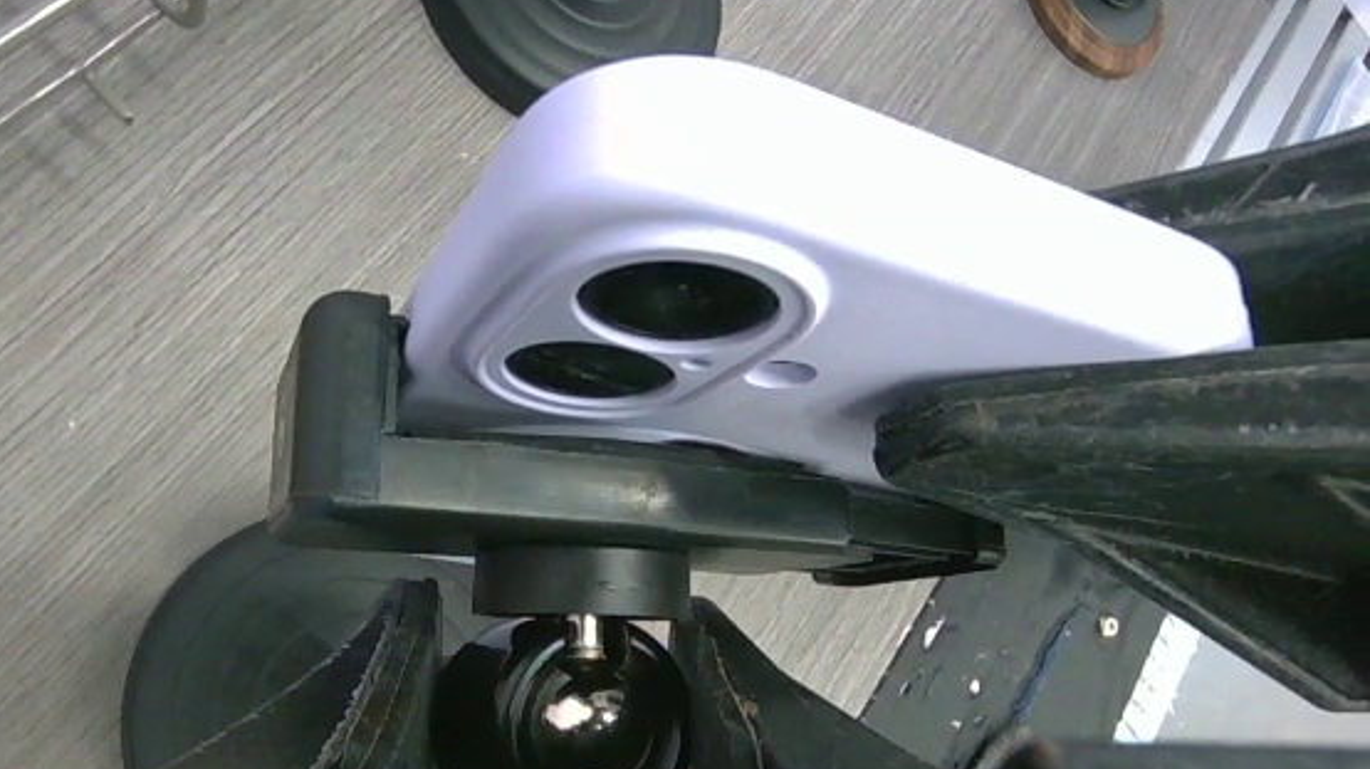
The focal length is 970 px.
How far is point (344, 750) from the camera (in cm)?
8.3
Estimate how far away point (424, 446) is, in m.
0.096
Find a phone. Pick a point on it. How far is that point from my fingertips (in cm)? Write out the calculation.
Where the fingertips would meet: pixel (558, 607), depth ≈ 14.9 cm
Phone: pixel (708, 253), depth ≈ 7.0 cm
Forward = object depth − fingertip depth = 7.0 − 14.9 = -7.9 cm
Right of the fingertips ≈ 1.2 cm
Down from the fingertips ≈ -3.5 cm
Straight-line distance = √(forward² + right² + down²) = √((-7.9)² + 1.2² + (-3.5)²) = 8.7 cm
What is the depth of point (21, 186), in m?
0.257
